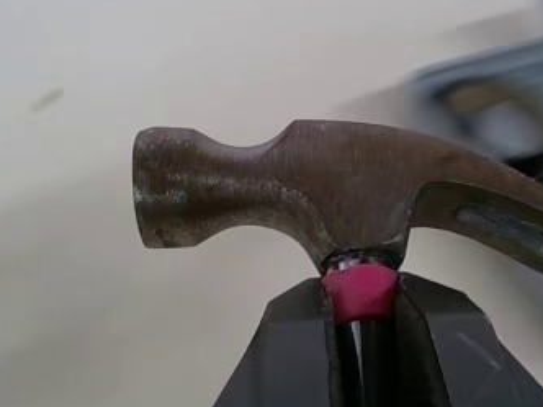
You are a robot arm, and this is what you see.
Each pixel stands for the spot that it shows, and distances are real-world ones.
Q1. Let me check the distance from point (x=159, y=198) to point (x=337, y=152). Use a full sentence.
A1. The direct distance between point (x=159, y=198) and point (x=337, y=152) works out to 1 in.

Q2. Seen from the camera, which is farther off, point (x=46, y=95) or point (x=159, y=198)? Use a full sentence.
A2. Between point (x=46, y=95) and point (x=159, y=198), the more distant from the lens is point (x=46, y=95).

Q3. Which one is closer to the lens, point (x=249, y=404) or point (x=337, y=152), in this image? Use a full sentence.
A3. Comparing point (x=249, y=404) with point (x=337, y=152), the nearer to the camera is point (x=249, y=404).

Q4. Tell me whether point (x=257, y=339) is closer to the camera than point (x=411, y=216). Reply YES or NO.
A4. YES

Q5. distance camera point (x=344, y=203)
Use a full sentence.
A5. Point (x=344, y=203) sits 4 in from the camera.

Q6. I want to know how far point (x=257, y=339) is from point (x=46, y=95). Use a full sentence.
A6. The direct distance between point (x=257, y=339) and point (x=46, y=95) works out to 7 in.

